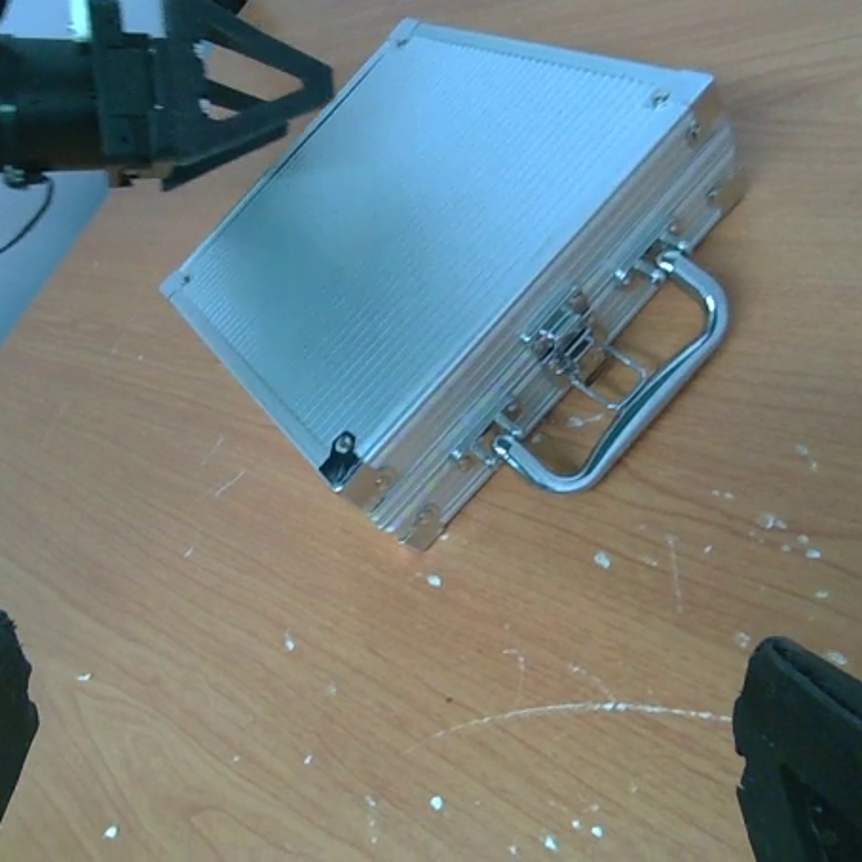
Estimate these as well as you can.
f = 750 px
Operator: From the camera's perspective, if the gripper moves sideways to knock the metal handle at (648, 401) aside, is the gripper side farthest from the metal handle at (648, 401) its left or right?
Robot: left
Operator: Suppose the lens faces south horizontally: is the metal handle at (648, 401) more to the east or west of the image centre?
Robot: west
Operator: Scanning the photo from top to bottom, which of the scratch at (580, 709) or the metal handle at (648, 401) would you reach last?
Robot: the scratch
